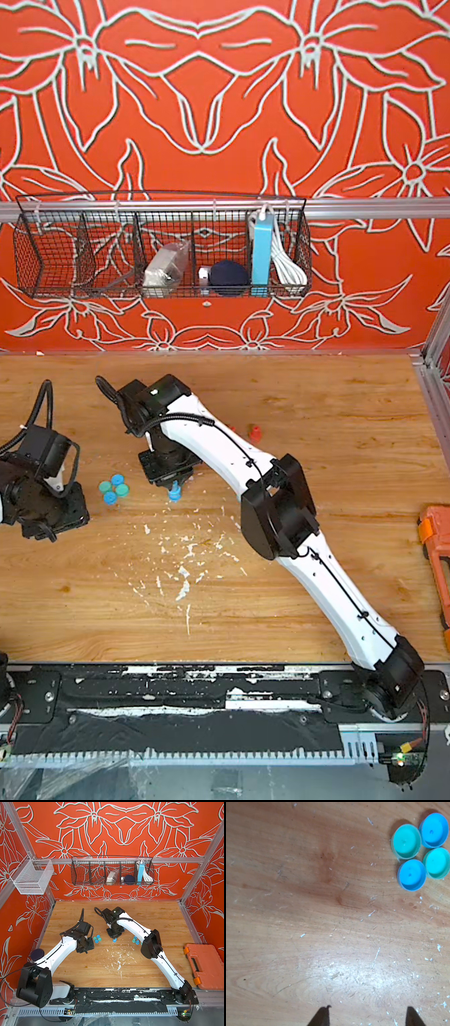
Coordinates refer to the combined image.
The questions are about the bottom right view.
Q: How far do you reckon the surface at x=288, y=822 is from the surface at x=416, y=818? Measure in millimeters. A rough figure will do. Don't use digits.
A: One hundred ten millimetres
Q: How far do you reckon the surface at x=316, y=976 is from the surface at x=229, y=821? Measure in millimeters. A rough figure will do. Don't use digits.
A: One hundred thirty-eight millimetres
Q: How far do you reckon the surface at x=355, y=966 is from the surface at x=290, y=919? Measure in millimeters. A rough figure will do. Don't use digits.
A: Seventy-five millimetres
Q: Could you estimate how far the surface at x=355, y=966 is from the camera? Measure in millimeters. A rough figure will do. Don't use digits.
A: One hundred sixty-six millimetres
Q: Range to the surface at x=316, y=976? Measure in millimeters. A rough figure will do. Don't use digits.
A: One hundred sixty-seven millimetres
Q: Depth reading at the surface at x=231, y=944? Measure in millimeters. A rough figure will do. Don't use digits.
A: One hundred sixty millimetres
